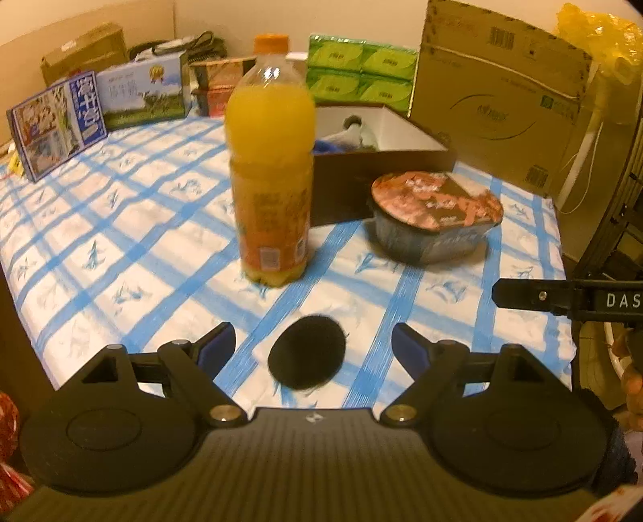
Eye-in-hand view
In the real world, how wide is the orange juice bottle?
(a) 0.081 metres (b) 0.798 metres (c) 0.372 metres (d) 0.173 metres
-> a
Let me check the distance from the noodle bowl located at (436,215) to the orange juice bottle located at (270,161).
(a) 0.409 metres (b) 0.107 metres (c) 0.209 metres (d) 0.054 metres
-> c
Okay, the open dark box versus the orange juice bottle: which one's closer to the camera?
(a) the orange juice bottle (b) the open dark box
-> a
